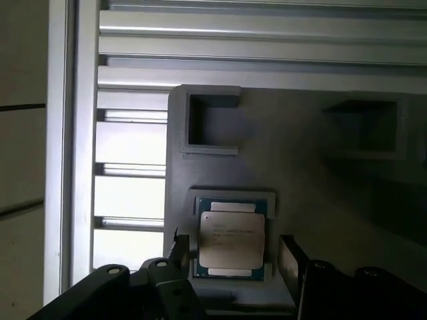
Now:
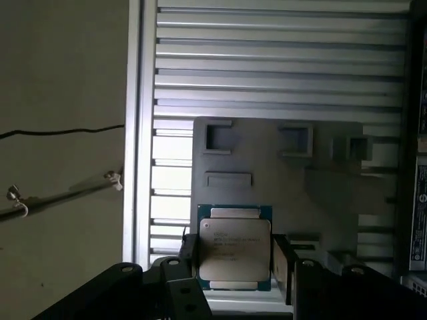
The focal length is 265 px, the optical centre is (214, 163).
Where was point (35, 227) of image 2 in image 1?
[4, 237]
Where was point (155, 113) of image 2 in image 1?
[101, 81]
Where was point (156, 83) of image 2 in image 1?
[102, 25]
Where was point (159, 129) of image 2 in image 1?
[109, 110]
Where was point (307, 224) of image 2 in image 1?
hidden
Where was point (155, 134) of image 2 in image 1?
[102, 118]
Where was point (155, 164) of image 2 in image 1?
[101, 171]
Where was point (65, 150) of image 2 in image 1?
[40, 149]
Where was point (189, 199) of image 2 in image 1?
[161, 234]
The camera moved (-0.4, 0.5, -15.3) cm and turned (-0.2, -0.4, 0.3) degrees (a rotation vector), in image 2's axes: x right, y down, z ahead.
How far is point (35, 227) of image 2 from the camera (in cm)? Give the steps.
Match in image 1: (4, 237)
Lens distortion: small
Corrected for the turn = (4, 237) rotated by (0.2, 0.4, -0.3) degrees = (8, 237)
Disparity in x = 8 − 35 = -27 px
Pixels from centre = 8 − 214 = -206 px
Depth = (focal length × move right − pixels from centre × move ahead) ÷ disparity = (265 × (-0.4) − (-206) × (-15.3)) ÷ (-27) = (-106 − 3151.8) ÷ (-27) = -3257.8 ÷ (-27) = 120.7 cm
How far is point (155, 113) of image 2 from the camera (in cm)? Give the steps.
Match in image 1: (101, 81)
Lens distortion: small
Corrected for the turn = (101, 81) rotated by (0.2, 0.4, -0.3) degrees = (103, 81)
Disparity in x = 103 − 155 = -52 px
Pixels from centre = 103 − 214 = -111 px
Depth = (focal length × move right − pixels from centre × move ahead) ÷ disparity = (265 × (-0.4) − (-111) × (-15.3)) ÷ (-52) = (-106 − 1698.3) ÷ (-52) = -1804.3 ÷ (-52) = 34.7 cm
